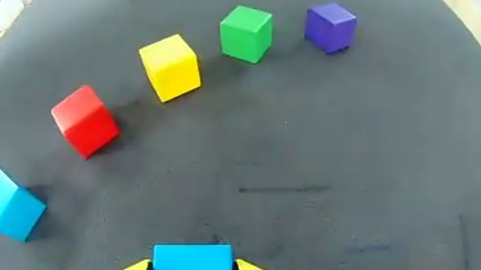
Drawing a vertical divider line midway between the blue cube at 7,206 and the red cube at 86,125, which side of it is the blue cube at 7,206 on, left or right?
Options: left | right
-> left
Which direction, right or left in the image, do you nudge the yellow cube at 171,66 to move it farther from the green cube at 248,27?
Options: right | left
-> left
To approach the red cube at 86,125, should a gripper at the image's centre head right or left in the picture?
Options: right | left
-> left
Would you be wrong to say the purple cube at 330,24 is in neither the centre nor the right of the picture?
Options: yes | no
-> yes
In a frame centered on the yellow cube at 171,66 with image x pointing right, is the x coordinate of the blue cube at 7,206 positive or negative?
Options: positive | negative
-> negative
